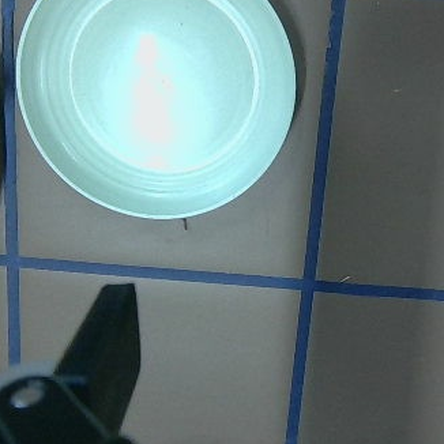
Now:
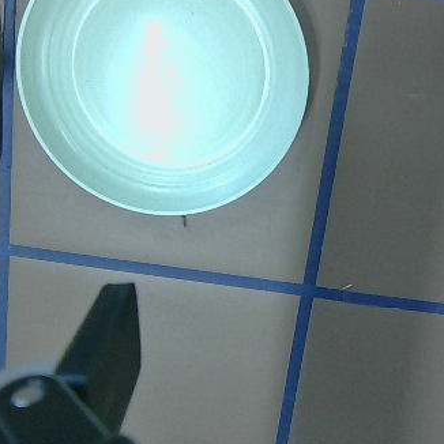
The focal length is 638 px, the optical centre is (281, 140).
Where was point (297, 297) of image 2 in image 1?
[298, 292]
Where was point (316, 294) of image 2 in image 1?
[316, 288]
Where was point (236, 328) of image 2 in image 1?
[241, 326]
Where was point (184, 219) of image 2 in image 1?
[185, 222]
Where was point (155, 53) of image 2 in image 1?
[149, 64]
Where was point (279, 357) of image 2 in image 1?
[284, 351]
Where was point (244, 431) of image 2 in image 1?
[254, 425]
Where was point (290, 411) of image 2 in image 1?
[298, 404]
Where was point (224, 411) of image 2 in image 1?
[234, 408]
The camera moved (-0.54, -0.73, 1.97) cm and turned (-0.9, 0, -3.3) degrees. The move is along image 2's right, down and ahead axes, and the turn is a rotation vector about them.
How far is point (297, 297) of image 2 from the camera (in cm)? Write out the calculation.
Same point in image 1: (298, 292)
Lens distortion: small
Corrected for the turn = (298, 292) rotated by (0.9, 0, 3.3) degrees = (289, 282)
Disparity in y = 282 - 297 = -15 px
Pixels from centre = 282 - 140 = 142 px
Depth = (focal length × move down - pixels from centre × move ahead) / disparity = (638 × (-0.73) - 142 × 1.97) / (-15) = (-465.74 - 279.74) / (-15) = -745.48 / (-15) = 49.7 cm
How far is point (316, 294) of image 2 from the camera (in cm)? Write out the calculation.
Same point in image 1: (316, 288)
Lens distortion: small
Corrected for the turn = (316, 288) rotated by (0.9, 0, 3.3) degrees = (308, 279)
Disparity in y = 279 - 294 = -15 px
Pixels from centre = 279 - 140 = 139 px
Depth = (focal length × move down - pixels from centre × move ahead) / disparity = (638 × (-0.73) - 139 × 1.97) / (-15) = (-465.74 - 273.83) / (-15) = -739.57 / (-15) = 49.3 cm
